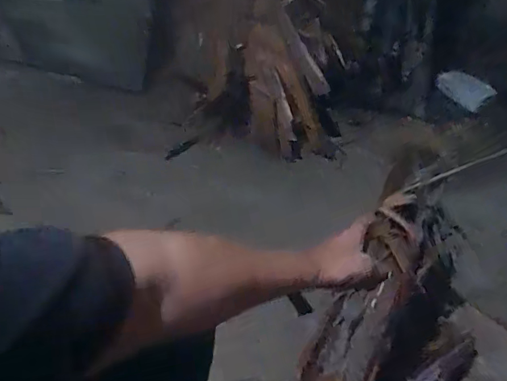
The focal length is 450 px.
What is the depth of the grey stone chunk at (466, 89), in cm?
171.6
